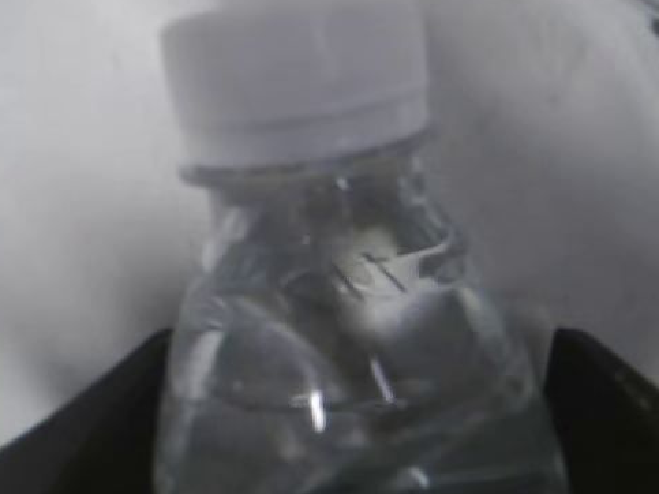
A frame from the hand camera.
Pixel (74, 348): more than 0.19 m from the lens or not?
no
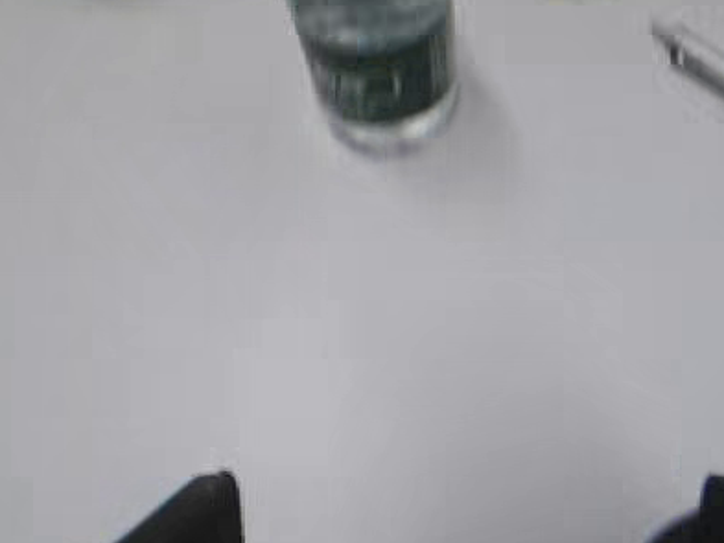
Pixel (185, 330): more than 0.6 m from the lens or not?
no
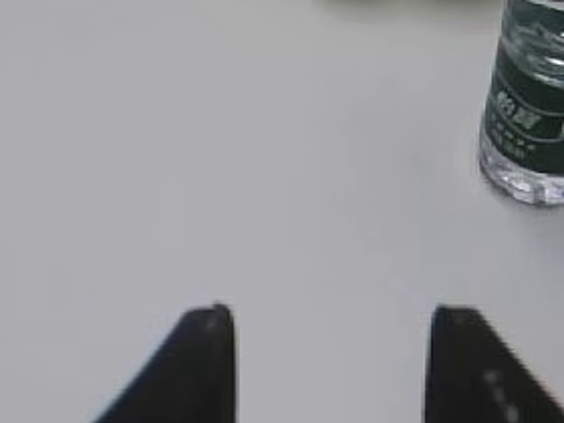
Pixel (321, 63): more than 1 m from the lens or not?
no
